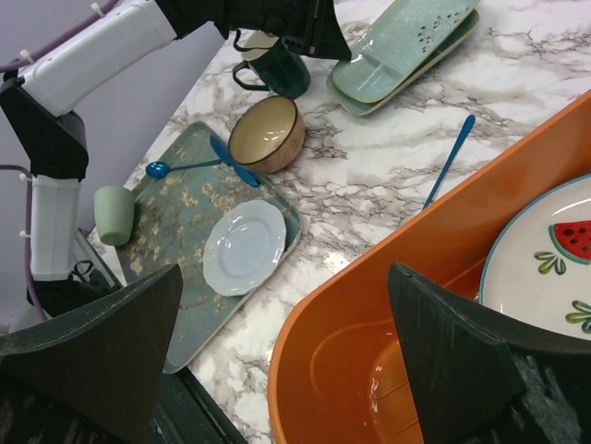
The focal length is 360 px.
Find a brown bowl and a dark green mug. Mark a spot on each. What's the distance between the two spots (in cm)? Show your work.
Brown bowl: at (265, 142), depth ~ 61.4 cm
Dark green mug: at (280, 68), depth ~ 59.2 cm
Difference in the image plane ~ 12.0 cm
Depth difference = 61.4 - 59.2 = 2.2 cm
Total distance = sqrt(difference in the image plane**2 + depth difference**2) = sqrt(12.0**2 + 2.2**2) = 12.2 cm
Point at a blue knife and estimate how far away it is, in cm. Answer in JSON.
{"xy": [218, 145], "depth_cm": 70.7}
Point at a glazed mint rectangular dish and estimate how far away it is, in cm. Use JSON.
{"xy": [411, 30], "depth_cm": 53.8}
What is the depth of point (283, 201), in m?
0.540
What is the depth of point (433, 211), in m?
0.242
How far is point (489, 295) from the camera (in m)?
0.274
